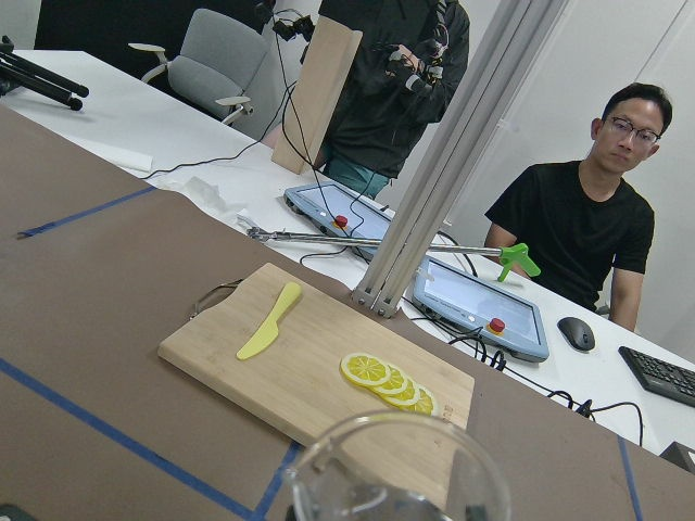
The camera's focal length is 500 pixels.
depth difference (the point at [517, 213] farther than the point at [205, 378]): 1.15 meters
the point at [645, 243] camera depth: 1.59 meters
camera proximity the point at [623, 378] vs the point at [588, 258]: the point at [623, 378]
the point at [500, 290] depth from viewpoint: 1.17 meters
